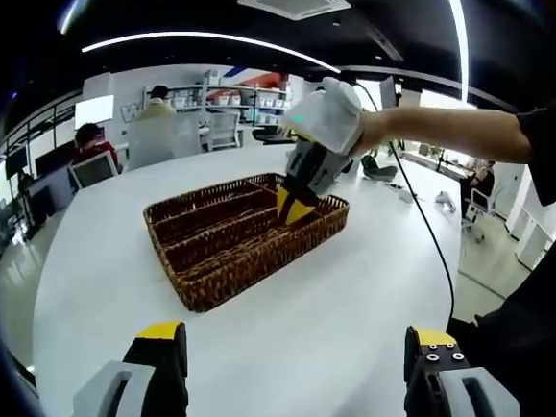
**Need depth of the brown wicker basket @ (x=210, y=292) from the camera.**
around 0.7 ft

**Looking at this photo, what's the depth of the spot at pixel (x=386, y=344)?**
around 0.6 ft

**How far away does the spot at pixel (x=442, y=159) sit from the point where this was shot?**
around 6.9 ft

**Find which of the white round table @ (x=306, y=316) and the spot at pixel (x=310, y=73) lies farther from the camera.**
the spot at pixel (x=310, y=73)

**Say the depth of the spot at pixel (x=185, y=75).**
around 11.8 ft

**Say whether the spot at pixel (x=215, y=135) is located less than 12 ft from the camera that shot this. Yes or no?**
yes

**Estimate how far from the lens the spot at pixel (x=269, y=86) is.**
around 15.9 ft

